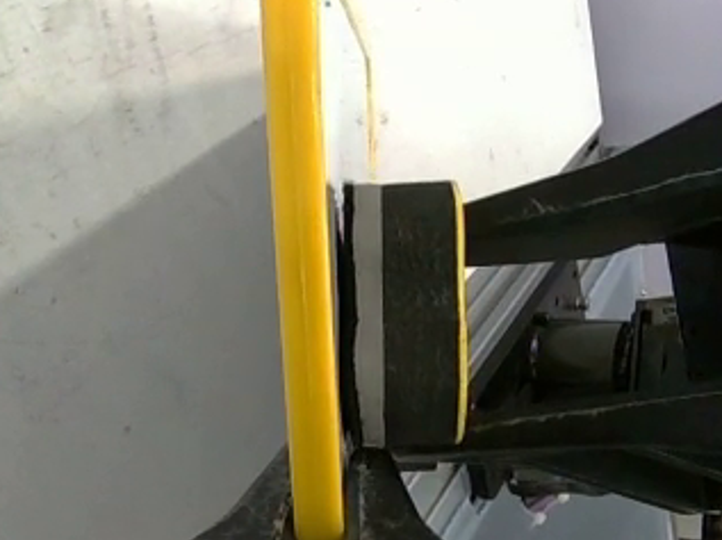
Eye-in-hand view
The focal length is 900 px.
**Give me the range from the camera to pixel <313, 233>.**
The camera is 0.098 m from pixel <313, 233>.

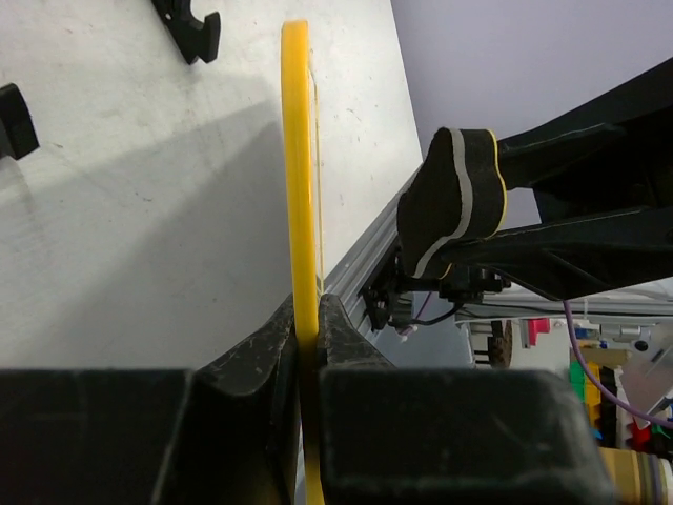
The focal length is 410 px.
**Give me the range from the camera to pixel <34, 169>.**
The camera is 0.205 m from pixel <34, 169>.

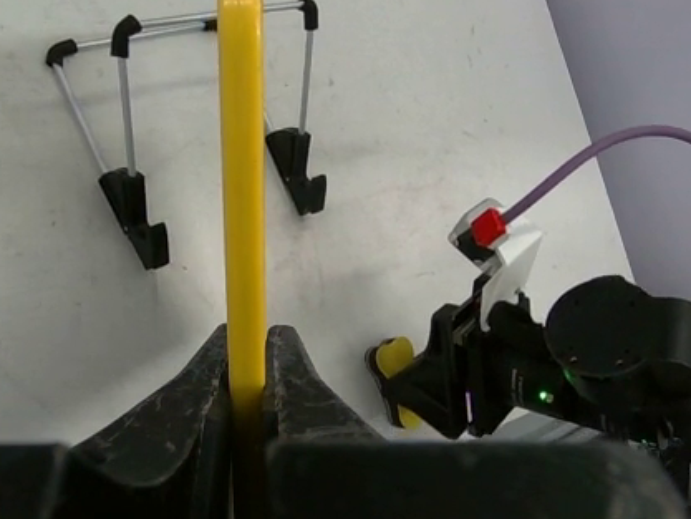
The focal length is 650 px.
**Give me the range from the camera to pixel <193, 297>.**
The camera is 0.460 m from pixel <193, 297>.

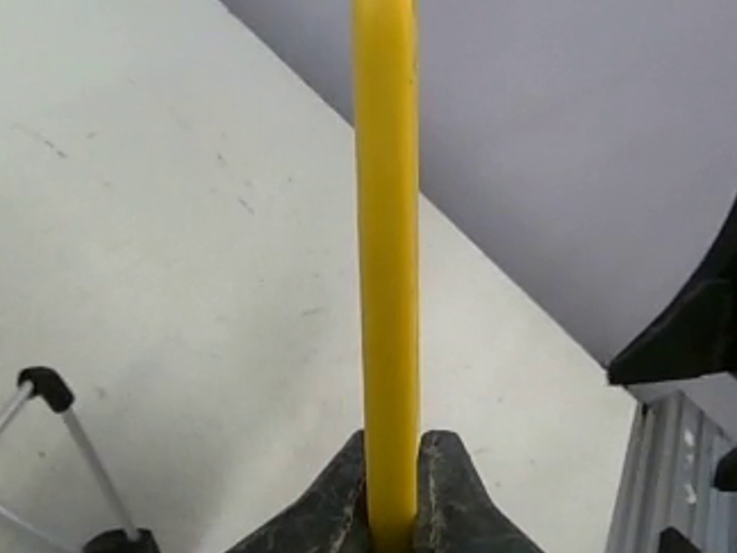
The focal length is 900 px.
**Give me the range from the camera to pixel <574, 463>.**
The camera is 0.703 m from pixel <574, 463>.

